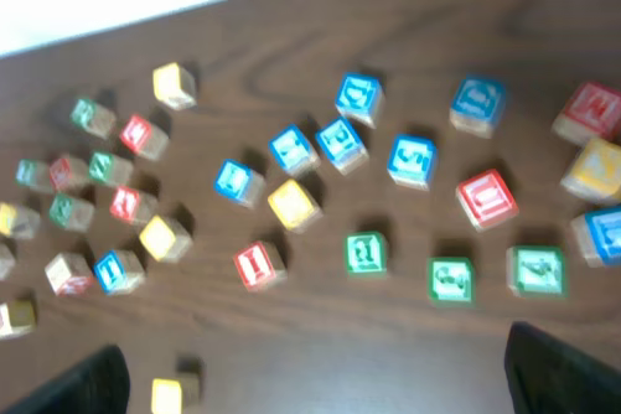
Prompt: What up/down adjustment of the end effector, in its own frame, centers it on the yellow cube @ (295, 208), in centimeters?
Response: 6.2 centimetres down

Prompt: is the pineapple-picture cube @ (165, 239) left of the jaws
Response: Yes

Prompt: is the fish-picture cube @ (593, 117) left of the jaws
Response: No

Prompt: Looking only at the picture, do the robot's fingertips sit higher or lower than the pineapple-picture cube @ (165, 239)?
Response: Lower

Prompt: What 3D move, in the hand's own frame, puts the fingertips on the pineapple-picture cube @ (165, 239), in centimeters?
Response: 13.3 centimetres left; 10.4 centimetres down; 26.8 centimetres forward

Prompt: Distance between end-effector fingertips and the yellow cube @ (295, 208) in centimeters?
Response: 25.2 centimetres

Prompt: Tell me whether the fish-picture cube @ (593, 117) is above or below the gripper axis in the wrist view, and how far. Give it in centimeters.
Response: 2.2 centimetres up

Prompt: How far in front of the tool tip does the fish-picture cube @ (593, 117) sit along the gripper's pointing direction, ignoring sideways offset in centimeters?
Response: 21.2 centimetres

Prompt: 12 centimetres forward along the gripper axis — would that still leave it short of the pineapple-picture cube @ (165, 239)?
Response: Yes

